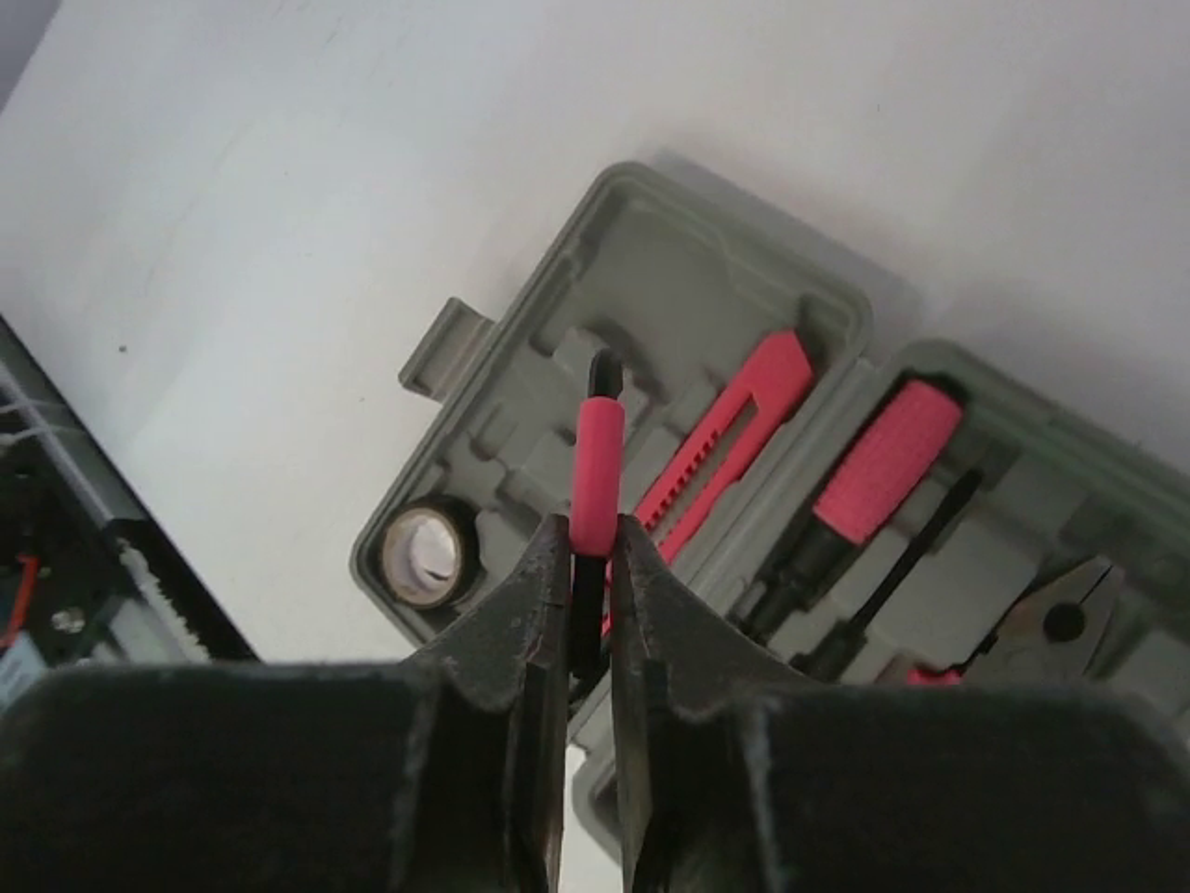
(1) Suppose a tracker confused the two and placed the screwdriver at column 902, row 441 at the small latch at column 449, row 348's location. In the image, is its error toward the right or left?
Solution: left
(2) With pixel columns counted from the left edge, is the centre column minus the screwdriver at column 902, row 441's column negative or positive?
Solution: negative
